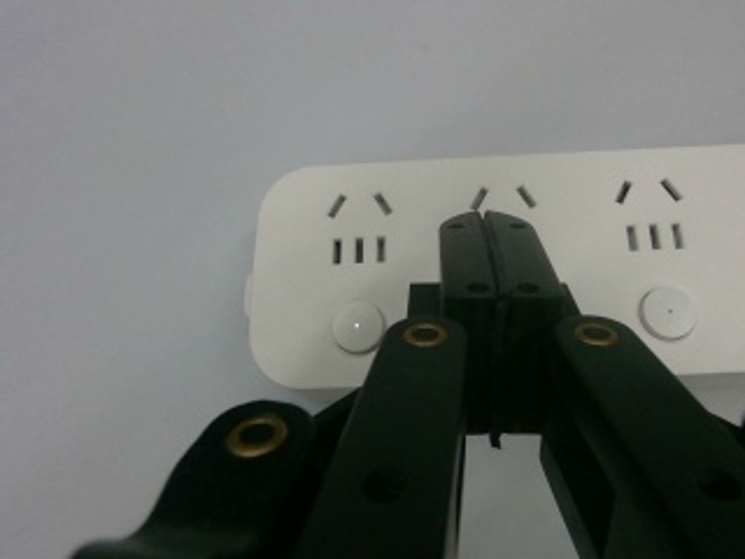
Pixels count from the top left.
Seen from the camera, the round button @ (667, 310) lies at a depth of 13.6 cm.
A grasp on the round button @ (667, 310) requires a jaw opening of about 1.5 cm.
